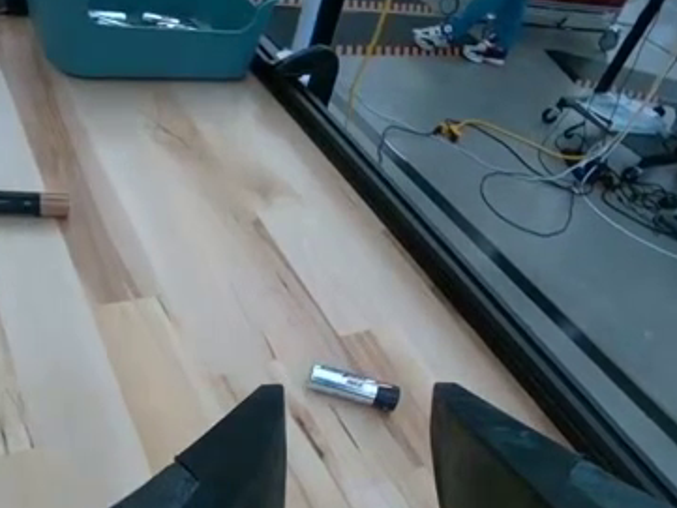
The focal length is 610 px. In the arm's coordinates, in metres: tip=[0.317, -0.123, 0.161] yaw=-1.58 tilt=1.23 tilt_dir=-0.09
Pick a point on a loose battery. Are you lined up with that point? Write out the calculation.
Loose battery: pixel (355, 388)
Spot straight below the gripper: below the picture
Gap right in the picture ≈ 0.058 m
Gap up in the picture ≈ 0.149 m
Picture right, in the arm's axes = (cos(yaw), sin(yaw)) = (cos(-1.58), sin(-1.58)) = (-0.009, -1.000)
Picture up, in the arm's axes = (-sin(yaw), cos(yaw)) = (1.000, -0.009)
Move = gap right * picture right + gap up * picture up = 0.058 * (-0.009, -1.000) + 0.149 * (1.000, -0.009) = (0.148, -0.059) m
Target = tip + move = (0.317, -0.123) + (0.148, -0.059) = (0.465, -0.182) m
Distance to move = sqrt(0.148^2 + (-0.059)^2) = 0.159 m
Lined up (within 0.02 m)? 0.159 >= 0.02, so no
